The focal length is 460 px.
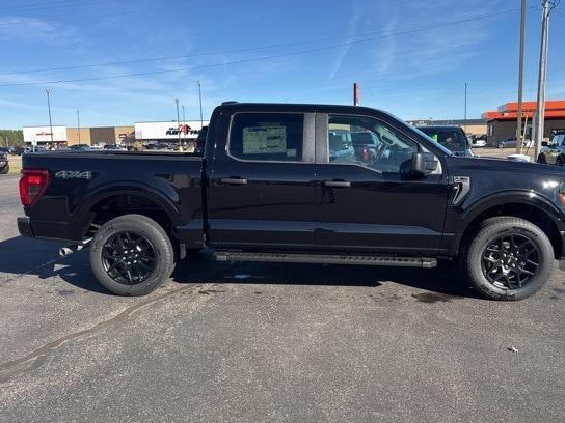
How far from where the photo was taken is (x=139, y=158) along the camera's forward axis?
16.0ft

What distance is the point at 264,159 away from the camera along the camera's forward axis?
15.3 ft

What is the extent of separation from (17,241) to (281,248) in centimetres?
515

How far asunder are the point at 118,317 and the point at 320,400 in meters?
2.24

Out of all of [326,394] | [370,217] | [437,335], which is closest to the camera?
[326,394]

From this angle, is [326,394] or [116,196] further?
[116,196]

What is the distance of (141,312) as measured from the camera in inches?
176

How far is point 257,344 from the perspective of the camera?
375cm

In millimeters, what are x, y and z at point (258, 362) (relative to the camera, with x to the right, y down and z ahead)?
(-180, 1119, 3469)

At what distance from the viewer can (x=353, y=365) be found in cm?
340

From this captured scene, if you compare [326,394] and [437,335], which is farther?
[437,335]

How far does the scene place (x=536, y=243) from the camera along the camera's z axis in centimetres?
446

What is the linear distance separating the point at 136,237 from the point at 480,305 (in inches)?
140

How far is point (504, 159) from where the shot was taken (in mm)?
4857

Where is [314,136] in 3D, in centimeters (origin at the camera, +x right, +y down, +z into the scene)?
(32, -76, 464)

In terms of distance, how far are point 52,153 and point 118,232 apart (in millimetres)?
1125

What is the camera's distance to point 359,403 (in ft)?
9.62

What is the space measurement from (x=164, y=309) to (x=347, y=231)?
1.93m

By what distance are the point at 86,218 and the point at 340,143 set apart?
2746 mm

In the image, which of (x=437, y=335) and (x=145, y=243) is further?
(x=145, y=243)

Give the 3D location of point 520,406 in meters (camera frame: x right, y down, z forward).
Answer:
(1.48, 1.22, 2.86)

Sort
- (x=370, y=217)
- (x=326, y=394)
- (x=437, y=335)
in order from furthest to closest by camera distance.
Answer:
(x=370, y=217) > (x=437, y=335) > (x=326, y=394)

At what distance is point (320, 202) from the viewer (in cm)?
458
